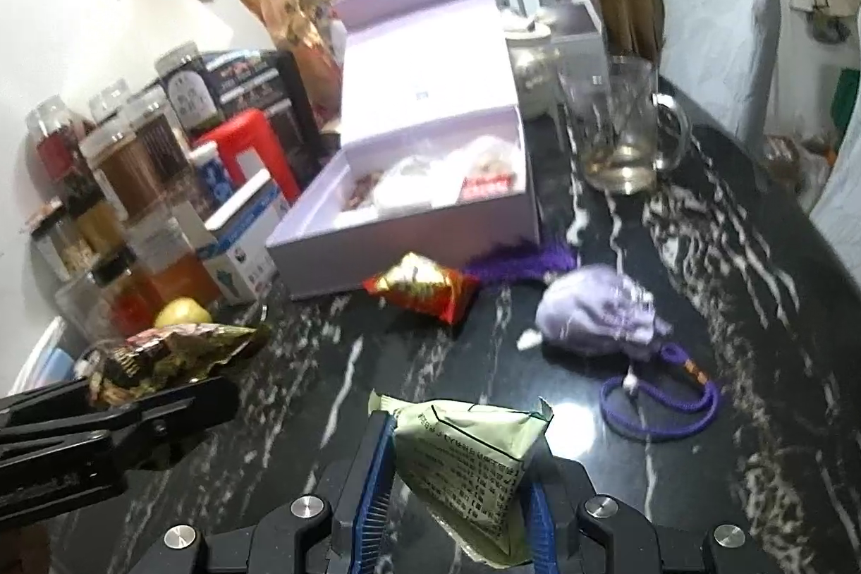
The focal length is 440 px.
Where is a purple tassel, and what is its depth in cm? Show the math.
Location: (527, 261)
Edges: (466, 266), (576, 261)
Size in pixels = √((576 − 466)² + (266 − 261)²) = 110 px
Actual size ≈ 8.3 cm
Distance from the camera = focal length × actual size / size in pixels = 440 × 8.3 / 110 = 33.2 cm
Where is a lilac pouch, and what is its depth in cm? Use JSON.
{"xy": [594, 312], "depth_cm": 22.3}
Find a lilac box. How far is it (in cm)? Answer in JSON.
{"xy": [429, 80], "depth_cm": 48.3}
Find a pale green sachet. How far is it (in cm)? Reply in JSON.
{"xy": [461, 455], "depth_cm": 9.5}
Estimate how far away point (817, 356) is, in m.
0.18
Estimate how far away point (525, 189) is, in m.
0.29
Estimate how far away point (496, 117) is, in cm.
45.9
